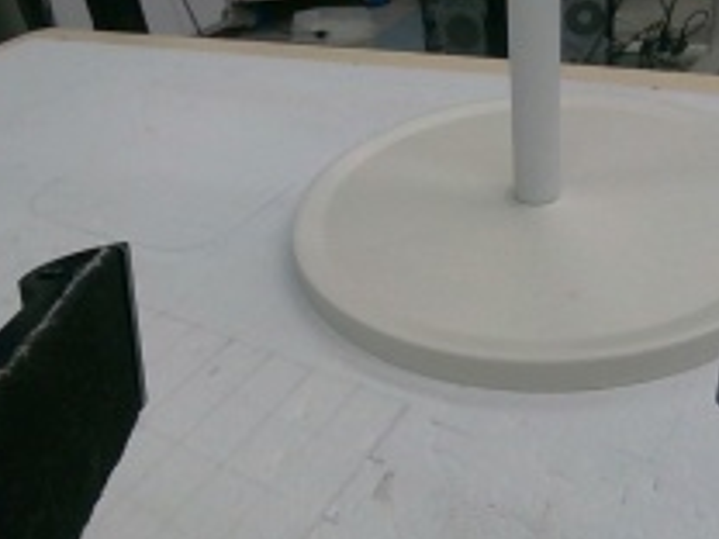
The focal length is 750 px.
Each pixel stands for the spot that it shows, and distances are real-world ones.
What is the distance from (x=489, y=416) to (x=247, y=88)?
346mm

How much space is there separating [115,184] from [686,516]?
329 millimetres

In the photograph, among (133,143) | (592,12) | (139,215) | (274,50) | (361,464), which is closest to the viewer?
(361,464)

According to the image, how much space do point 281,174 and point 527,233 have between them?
0.150 meters

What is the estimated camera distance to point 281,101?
476 millimetres

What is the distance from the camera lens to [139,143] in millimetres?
459

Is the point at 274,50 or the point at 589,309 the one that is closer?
the point at 589,309

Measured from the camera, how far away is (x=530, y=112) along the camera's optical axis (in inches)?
11.22

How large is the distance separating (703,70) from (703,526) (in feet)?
6.374

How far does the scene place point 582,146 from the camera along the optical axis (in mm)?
340

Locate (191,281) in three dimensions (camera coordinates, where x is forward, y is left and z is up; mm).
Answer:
(321, 72, -5)

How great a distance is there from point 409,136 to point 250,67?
0.701 feet

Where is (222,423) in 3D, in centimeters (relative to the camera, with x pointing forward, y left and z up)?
(24.8, 4.5, -5.1)

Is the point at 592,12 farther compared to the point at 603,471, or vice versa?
the point at 592,12

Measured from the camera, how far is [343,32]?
2838 millimetres

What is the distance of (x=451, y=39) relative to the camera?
1.790 metres

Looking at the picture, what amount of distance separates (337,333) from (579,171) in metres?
0.130

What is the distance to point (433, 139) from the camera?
0.373m

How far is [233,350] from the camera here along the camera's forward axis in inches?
10.96

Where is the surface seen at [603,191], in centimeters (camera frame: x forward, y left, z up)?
(30.6, -9.9, 3.2)

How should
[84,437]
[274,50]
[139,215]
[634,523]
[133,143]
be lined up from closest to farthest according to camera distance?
[84,437] < [634,523] < [139,215] < [133,143] < [274,50]

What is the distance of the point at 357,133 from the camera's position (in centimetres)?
42.1

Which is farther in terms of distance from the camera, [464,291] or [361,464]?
[464,291]
